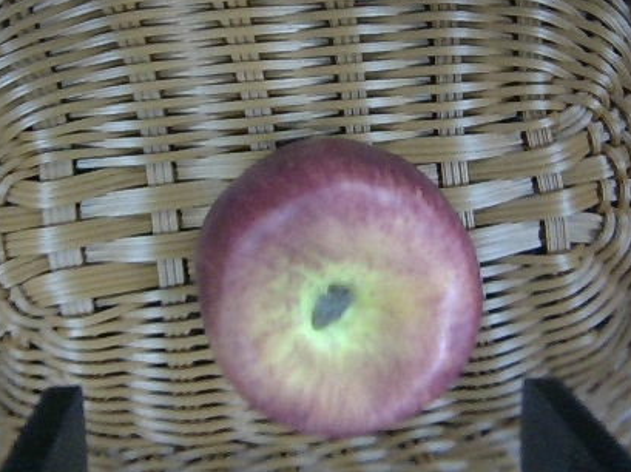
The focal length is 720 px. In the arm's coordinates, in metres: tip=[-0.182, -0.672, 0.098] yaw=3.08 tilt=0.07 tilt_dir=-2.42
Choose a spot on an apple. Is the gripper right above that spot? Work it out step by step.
Apple: at (340, 283)
Spot straight below the gripper: (293, 378)
Error right in the picture ≈ 0.012 m
Error up in the picture ≈ 0.023 m
Picture right, in the arm's axes = (cos(yaw), sin(yaw)) = (cos(3.08), sin(3.08)) = (-0.998, 0.062)
Picture up, in the arm's axes = (-sin(yaw), cos(yaw)) = (-0.062, -0.998)
Move = error right · picture right + error up · picture up = 0.012 · (-0.998, 0.062) + 0.023 · (-0.062, -0.998) = (-0.013, -0.022) m
New position = tip + move = (-0.182, -0.672) + (-0.013, -0.022) = (-0.195, -0.694) m
Length of the move = √((-0.013)² + (-0.022)²) = 0.026 m
Lined up (within 0.02 m)? 0.026 ≥ 0.02, so no
